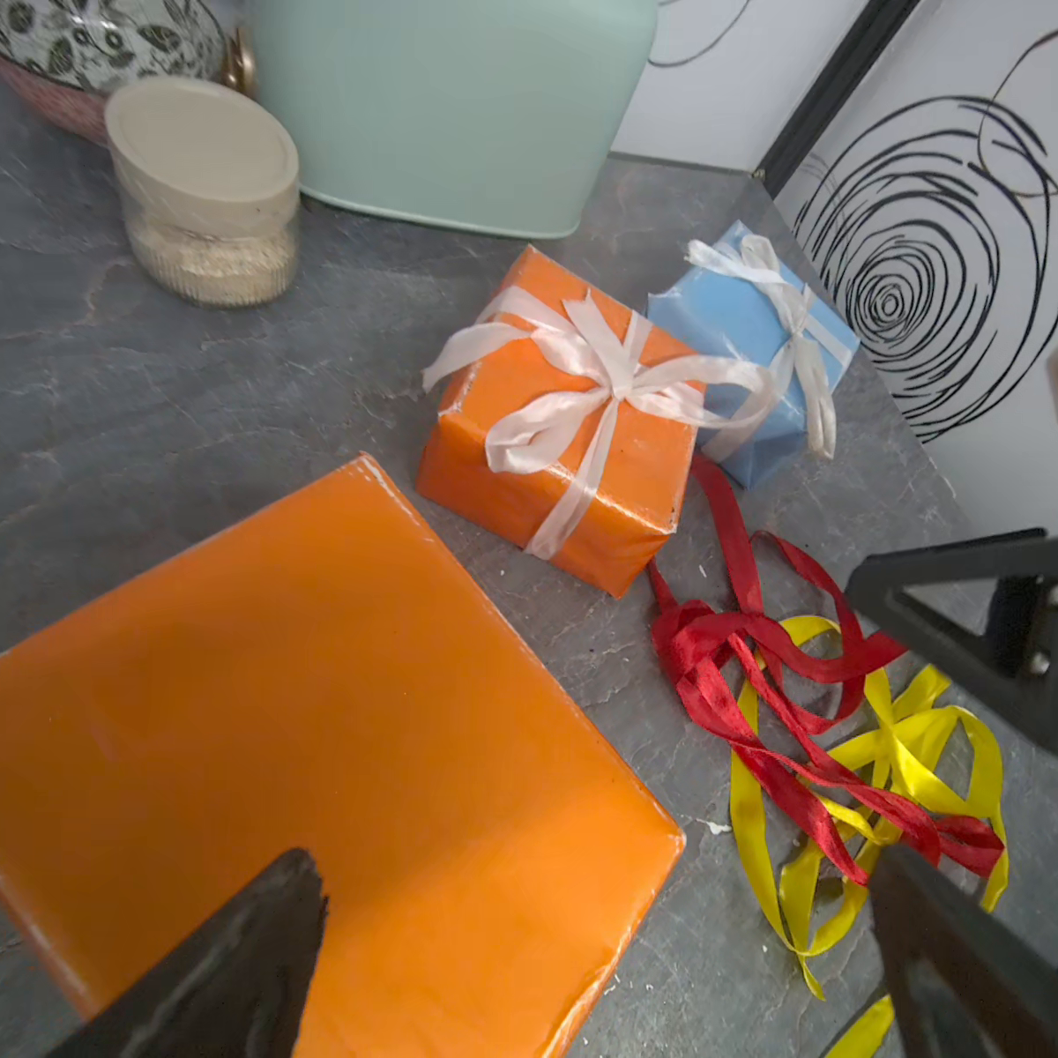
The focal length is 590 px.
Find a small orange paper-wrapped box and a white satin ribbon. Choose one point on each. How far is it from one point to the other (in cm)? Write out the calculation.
Small orange paper-wrapped box: at (572, 409), depth ≈ 30.4 cm
White satin ribbon: at (577, 343), depth ≈ 31.9 cm
Difference across the image ≈ 3.7 cm
Depth difference = 31.9 − 30.4 = 1.5 cm
Distance = √(difference across the image² + depth difference²) = √(3.7² + 1.5²) = 4.0 cm
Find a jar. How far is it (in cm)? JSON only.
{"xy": [202, 152], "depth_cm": 28.0}
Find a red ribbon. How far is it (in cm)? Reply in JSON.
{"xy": [701, 637], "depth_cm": 36.0}
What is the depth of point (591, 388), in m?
0.317
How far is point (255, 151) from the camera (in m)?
0.294
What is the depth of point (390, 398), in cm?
35.7
